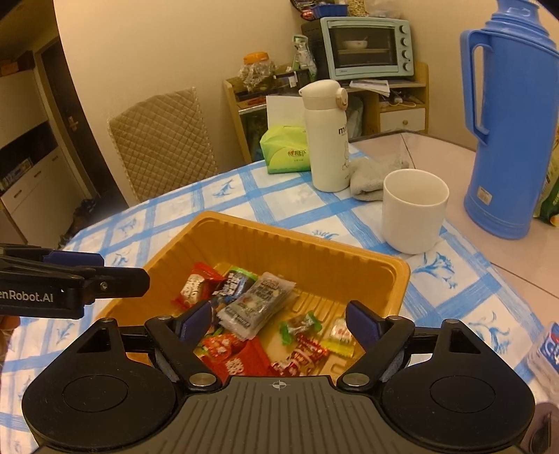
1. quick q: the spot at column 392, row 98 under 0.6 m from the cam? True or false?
false
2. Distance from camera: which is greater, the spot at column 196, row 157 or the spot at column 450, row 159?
spot at column 196, row 157
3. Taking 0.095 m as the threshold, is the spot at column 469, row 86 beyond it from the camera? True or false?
true
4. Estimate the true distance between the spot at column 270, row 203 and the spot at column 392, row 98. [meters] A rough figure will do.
0.98
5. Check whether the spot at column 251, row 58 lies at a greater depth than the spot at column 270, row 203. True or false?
true
